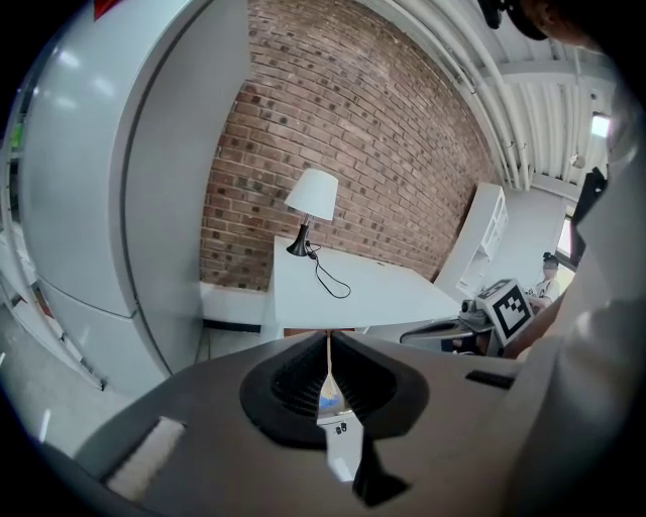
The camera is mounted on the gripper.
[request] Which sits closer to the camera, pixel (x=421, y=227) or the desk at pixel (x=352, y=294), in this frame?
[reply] The desk at pixel (x=352, y=294).
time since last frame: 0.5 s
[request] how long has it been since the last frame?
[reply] it's been 0.5 s since the last frame.
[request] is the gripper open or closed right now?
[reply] it looks closed
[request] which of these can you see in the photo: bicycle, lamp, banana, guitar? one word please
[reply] lamp
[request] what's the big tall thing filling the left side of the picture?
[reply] a large pale grey cabinet or fridge
